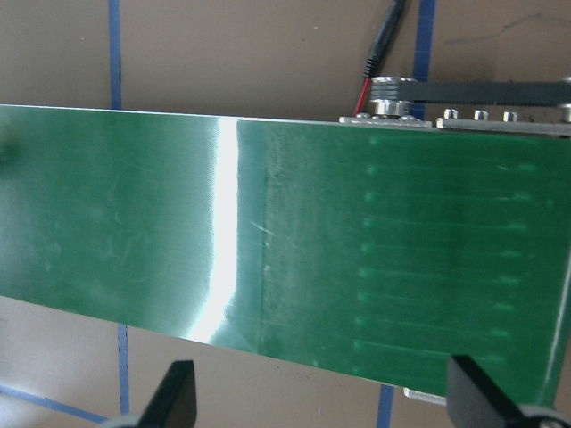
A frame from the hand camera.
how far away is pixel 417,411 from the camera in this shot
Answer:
approx. 0.318 m
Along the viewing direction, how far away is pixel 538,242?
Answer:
approx. 0.210 m
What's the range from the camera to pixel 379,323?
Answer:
approx. 0.241 m
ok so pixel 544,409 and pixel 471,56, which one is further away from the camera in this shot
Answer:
pixel 471,56
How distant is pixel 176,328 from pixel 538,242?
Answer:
approx. 0.226 m
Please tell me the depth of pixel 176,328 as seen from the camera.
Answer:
approx. 0.283 m
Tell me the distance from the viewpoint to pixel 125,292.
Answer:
approx. 0.291 m
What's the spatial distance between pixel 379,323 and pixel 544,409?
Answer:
approx. 0.098 m
